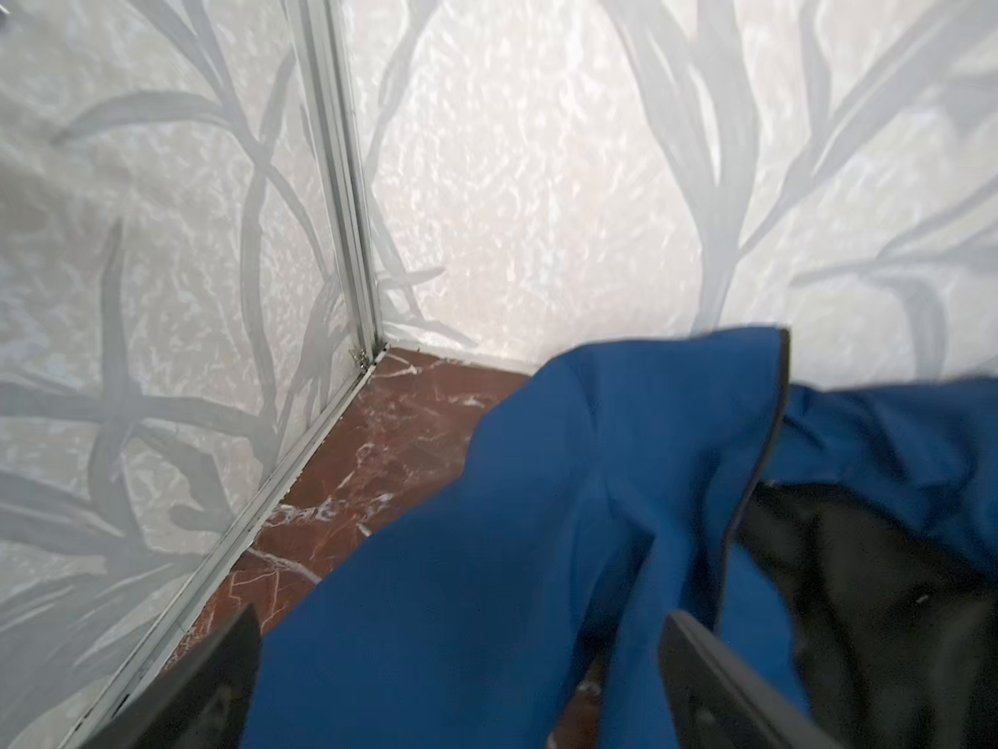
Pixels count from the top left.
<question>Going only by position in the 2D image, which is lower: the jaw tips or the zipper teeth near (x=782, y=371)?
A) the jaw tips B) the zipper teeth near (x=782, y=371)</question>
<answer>A</answer>
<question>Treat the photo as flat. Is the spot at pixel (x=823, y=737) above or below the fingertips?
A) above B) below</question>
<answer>B</answer>
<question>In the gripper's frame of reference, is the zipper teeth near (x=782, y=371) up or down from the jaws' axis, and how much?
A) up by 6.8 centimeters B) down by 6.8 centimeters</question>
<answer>B</answer>
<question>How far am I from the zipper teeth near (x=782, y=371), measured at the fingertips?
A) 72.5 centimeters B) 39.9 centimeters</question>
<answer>B</answer>
